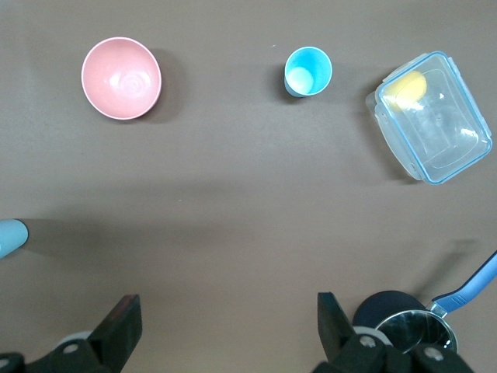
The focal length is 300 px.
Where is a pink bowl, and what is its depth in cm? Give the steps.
Location: (121, 81)
Opposite edges: (121, 37), (121, 119)
Size in the image = 119 - 37 = 82 px
Physical size ≈ 13.5 cm
Distance from the camera = focal length · physical size / size in the image = 300 · 13.5 / 82 = 49.4 cm
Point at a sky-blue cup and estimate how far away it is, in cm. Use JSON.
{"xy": [307, 67], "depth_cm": 54.3}
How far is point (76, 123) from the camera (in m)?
0.561
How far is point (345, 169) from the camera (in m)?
0.582
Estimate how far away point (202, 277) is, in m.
0.607
